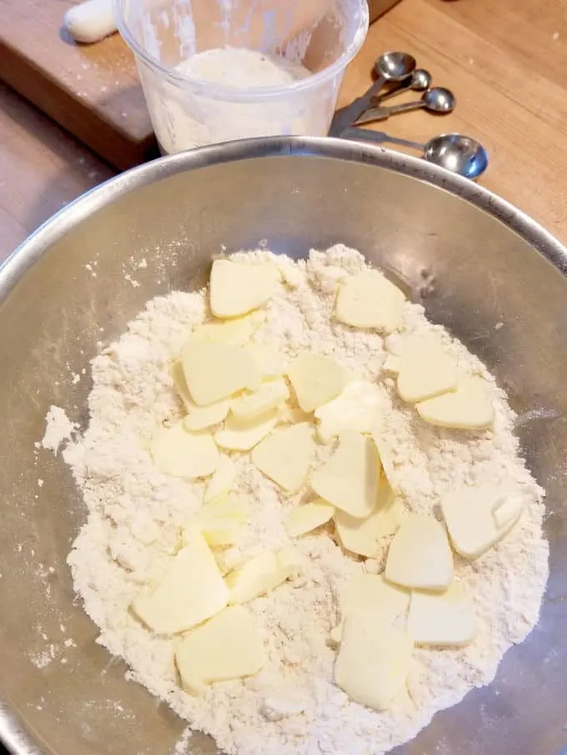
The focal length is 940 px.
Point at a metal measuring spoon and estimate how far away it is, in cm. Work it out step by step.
Position in the image: (436, 150)
Opposite edges: (346, 130), (488, 162)
Size in the image = sqrt((488 - 346)**2 + (162 - 130)**2) = 146 px
True size ~ 9.2 cm
Distance = focal length * true size / size in the image = 940 * 9.2 / 146 = 59.2 cm
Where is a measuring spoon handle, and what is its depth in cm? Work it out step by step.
Position in the image: (388, 112)
Opposite edges: (355, 121), (423, 102)
Size in the image = sqrt((423 - 355)**2 + (121 - 102)**2) = 71 px
True size ~ 4.6 cm
Distance = focal length * true size / size in the image = 940 * 4.6 / 71 = 60.9 cm
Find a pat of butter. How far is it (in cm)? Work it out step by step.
Position in the image: (184, 591)
Opposite edges: (153, 630), (213, 555)
Size in the image = sqrt((213 - 153)**2 + (630 - 555)**2) = 96 px
True size ~ 4.6 cm
Distance = focal length * true size / size in the image = 940 * 4.6 / 96 = 45.0 cm
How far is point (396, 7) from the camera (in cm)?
67.4
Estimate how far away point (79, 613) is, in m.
0.449
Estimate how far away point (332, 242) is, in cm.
53.3
